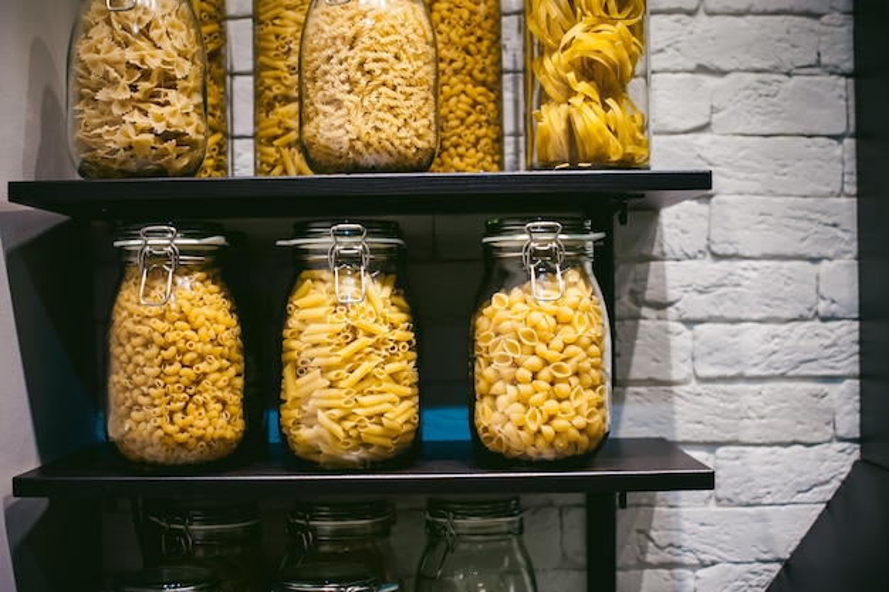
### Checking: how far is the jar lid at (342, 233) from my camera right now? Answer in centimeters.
122.9 cm

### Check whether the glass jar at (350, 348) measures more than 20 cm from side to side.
no

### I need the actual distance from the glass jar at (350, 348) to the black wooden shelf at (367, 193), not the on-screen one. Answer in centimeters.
13.1 cm

